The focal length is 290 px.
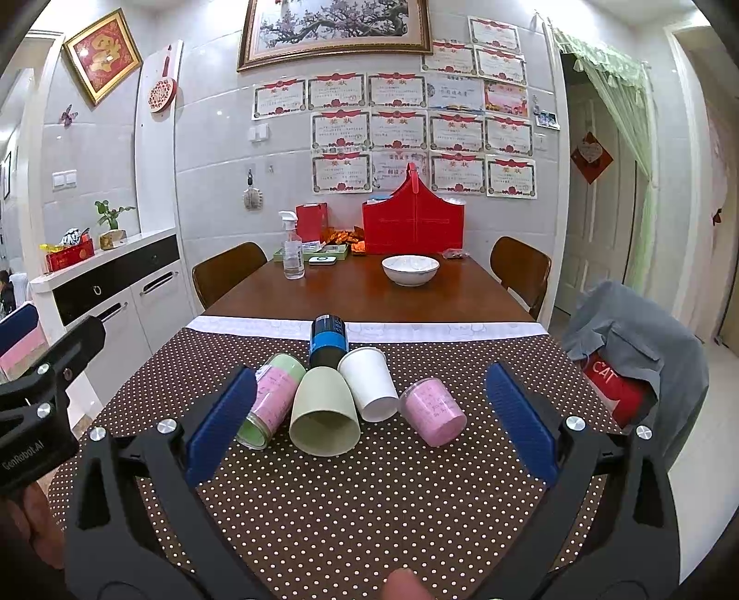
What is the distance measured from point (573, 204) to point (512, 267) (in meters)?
1.49

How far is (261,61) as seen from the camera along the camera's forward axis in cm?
100.5

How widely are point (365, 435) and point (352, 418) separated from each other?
0.222ft

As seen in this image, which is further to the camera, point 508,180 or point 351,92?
point 508,180

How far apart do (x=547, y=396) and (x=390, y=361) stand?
0.885ft

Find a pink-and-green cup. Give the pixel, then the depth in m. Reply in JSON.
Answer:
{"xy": [270, 402], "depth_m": 0.306}

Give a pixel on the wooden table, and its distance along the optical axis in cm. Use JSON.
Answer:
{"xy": [370, 296], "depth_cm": 74.8}

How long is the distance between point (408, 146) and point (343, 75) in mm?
471

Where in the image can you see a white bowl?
(410,269)

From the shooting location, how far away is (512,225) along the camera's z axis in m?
1.27

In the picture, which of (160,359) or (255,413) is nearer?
(255,413)

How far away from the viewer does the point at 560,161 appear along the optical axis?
1131 millimetres

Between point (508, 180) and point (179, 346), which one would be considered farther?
point (508, 180)

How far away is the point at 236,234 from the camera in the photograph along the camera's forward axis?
1348 mm

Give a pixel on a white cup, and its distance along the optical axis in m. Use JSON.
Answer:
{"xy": [370, 383], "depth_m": 0.344}

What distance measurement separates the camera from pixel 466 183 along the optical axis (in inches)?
47.96

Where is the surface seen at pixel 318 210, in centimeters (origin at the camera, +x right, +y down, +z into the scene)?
(-22.7, -31.9, 117.8)

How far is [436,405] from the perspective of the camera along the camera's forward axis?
0.982 ft

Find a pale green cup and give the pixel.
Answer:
[324, 416]

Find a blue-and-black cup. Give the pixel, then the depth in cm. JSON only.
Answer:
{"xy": [328, 339], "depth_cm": 43.2}

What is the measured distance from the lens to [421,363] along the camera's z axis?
46.3 centimetres

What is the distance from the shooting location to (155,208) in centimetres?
127.4

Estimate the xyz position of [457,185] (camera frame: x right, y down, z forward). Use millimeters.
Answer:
(400, -463, 1225)
